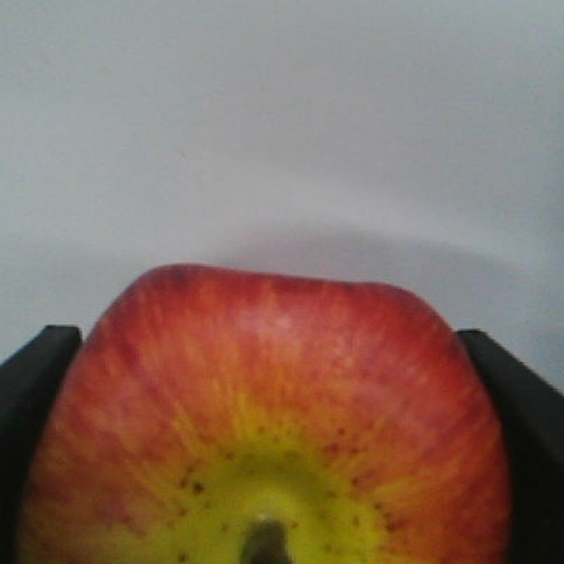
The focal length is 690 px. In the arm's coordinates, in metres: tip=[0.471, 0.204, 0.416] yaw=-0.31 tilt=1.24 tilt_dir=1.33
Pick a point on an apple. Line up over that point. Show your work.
Apple: at (270, 452)
Going straight down, the gripper lands at: (272, 382)
Gap right in the image ≈ 0.004 m
Gap up in the image ≈ -0.025 m
Image right, in the arm's axes = (cos(yaw), sin(yaw)) = (cos(-0.31), sin(-0.31)) = (0.952, -0.305)
Image up, in the arm's axes = (-sin(yaw), cos(yaw)) = (0.305, 0.952)
Move = gap right × image right + gap up × image up = 0.004 × (0.952, -0.305) + (-0.025) × (0.305, 0.952) = (-0.004, -0.025) m
New position = tip + move = (0.471, 0.204) + (-0.004, -0.025) = (0.467, 0.179) m
Length of the move = √((-0.004)² + (-0.025)²) = 0.025 m
Lined up before the move (within 0.02 m)? 0.025 ≥ 0.02, so no
